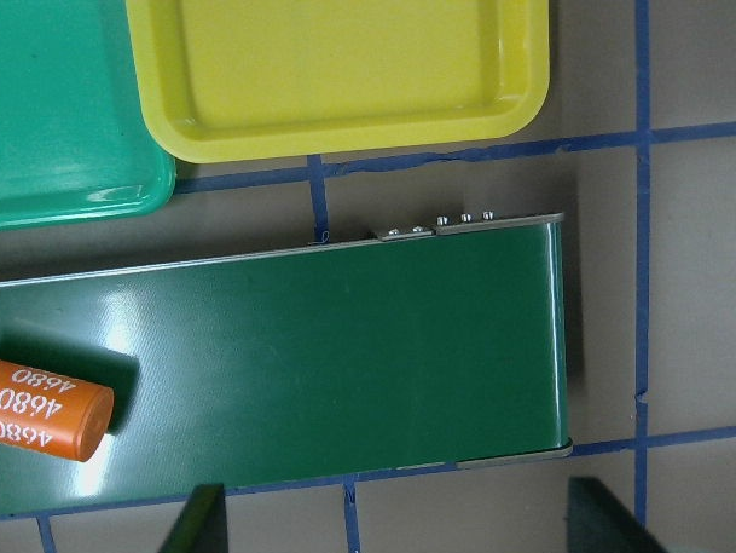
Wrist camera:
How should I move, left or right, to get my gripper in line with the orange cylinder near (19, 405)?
Left.
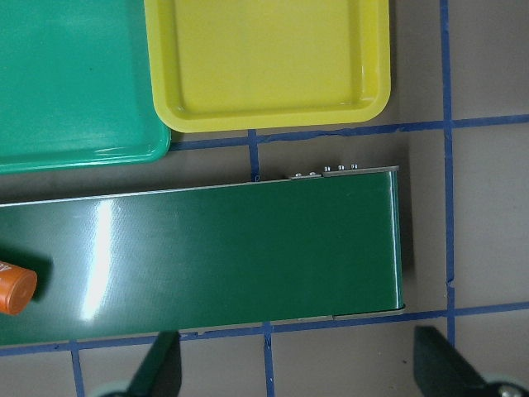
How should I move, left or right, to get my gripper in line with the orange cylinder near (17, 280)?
Left.
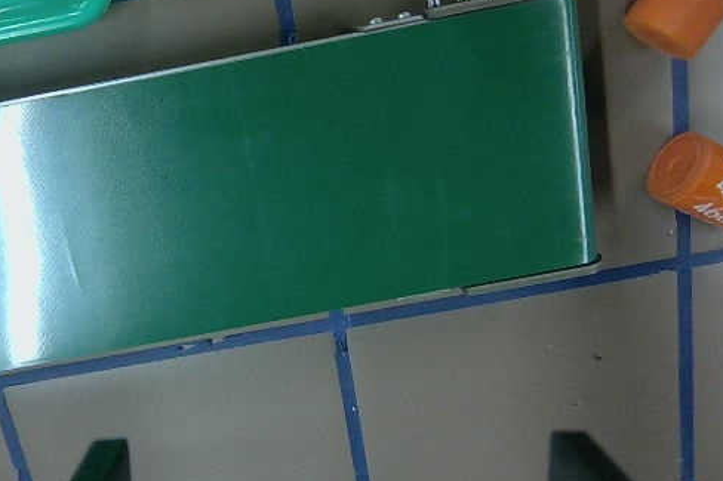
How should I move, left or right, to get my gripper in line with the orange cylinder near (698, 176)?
Right.
